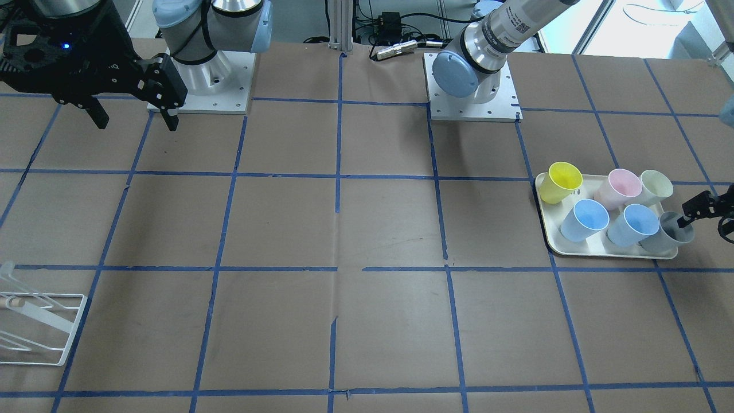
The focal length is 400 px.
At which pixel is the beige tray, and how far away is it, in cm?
(577, 224), 85.7 cm
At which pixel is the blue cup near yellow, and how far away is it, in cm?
(589, 217), 89.4 cm
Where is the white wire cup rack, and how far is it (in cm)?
(65, 309), 77.8 cm
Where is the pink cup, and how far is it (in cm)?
(621, 185), 93.8 cm
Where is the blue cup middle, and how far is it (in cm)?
(637, 222), 88.8 cm
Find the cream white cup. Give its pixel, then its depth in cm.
(656, 186), 93.1 cm
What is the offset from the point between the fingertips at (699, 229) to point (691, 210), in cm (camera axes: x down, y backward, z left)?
-4.1, 5.6, 6.3
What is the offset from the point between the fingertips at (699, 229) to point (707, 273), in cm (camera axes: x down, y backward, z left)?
10.0, -3.1, -4.5
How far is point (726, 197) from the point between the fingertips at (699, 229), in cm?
11.7
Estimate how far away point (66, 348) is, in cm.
74.4
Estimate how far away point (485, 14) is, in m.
0.917
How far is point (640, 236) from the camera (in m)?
0.857
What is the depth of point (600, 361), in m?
0.781
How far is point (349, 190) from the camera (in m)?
0.948
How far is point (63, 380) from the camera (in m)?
0.722
